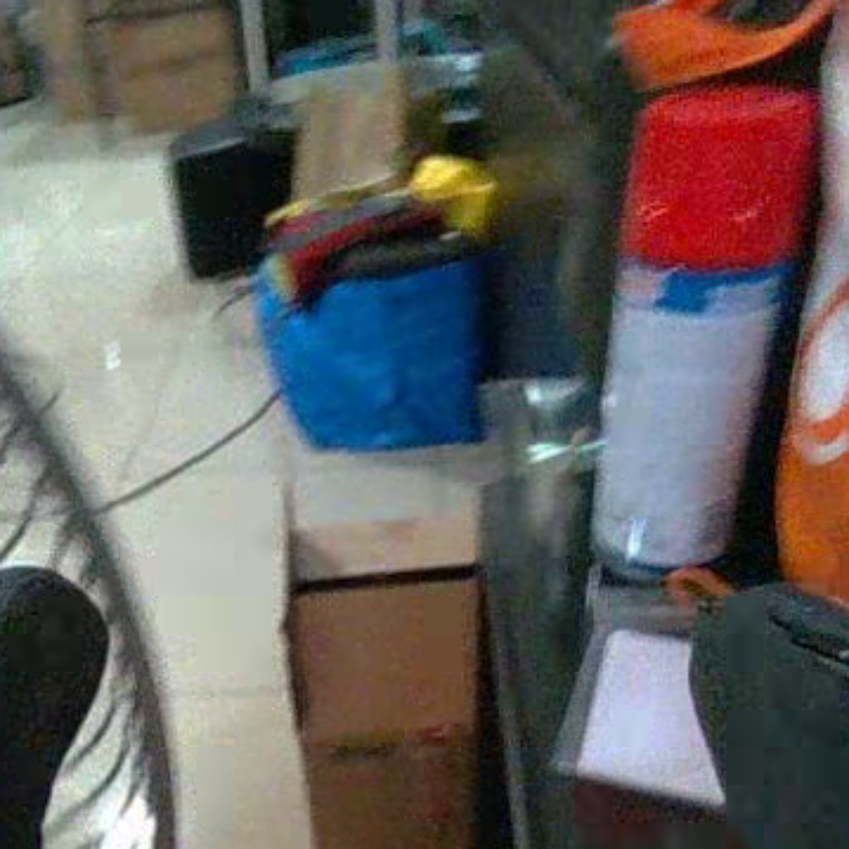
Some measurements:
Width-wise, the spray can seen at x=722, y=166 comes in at 5.8 centimeters.
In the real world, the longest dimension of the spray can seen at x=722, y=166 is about 18.8 centimeters.
